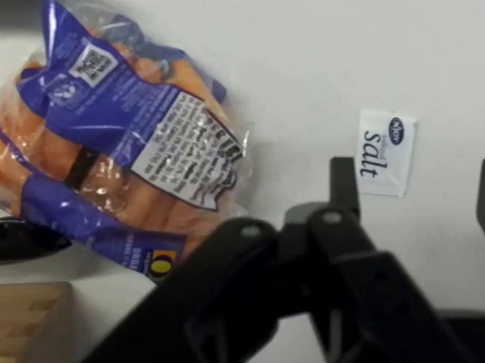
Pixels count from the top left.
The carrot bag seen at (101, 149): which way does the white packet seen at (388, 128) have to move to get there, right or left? left
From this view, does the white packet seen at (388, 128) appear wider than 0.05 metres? no
